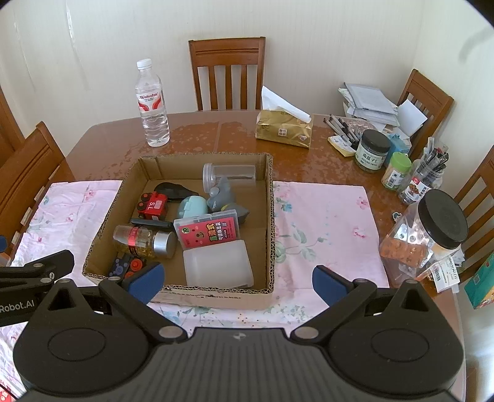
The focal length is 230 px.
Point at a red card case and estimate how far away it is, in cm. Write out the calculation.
Pixel: (207, 230)
Edge pixels: (177, 235), (238, 224)
Span in pixels = sqrt((238 - 177)^2 + (235 - 224)^2) = 62 px
Physical span: about 8.7 cm
Distance from the camera = focal length * physical span / span in pixels = 230 * 8.7 / 62 = 32.3 cm
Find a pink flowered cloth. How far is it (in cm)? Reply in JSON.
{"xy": [324, 223], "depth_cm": 38.0}
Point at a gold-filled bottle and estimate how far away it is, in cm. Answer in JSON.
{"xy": [143, 241], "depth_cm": 29.8}
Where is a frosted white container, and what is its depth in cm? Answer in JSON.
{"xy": [217, 267], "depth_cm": 27.8}
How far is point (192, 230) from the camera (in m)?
0.311
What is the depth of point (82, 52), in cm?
87.6
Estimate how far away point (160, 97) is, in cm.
44.4
